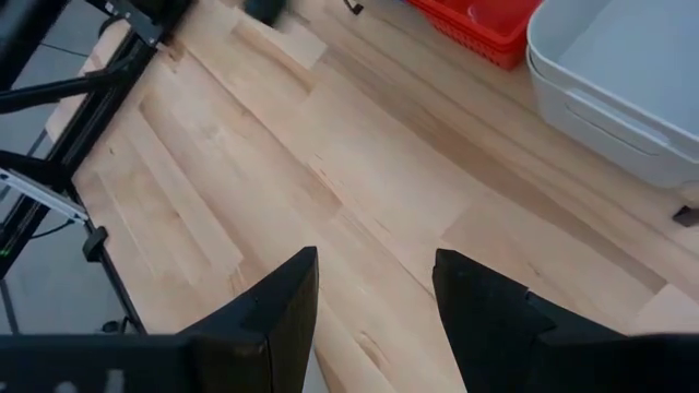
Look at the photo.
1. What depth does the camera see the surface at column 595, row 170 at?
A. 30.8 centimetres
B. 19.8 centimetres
A
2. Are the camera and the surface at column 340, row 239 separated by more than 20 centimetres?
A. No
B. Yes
B
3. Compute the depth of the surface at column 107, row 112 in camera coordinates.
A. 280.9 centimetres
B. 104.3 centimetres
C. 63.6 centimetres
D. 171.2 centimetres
C
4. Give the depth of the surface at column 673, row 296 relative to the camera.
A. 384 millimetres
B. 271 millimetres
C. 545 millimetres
B
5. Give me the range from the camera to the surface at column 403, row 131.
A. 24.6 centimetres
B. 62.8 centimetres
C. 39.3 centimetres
C
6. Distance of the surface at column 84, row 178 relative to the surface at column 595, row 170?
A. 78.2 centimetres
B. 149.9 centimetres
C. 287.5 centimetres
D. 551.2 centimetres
A
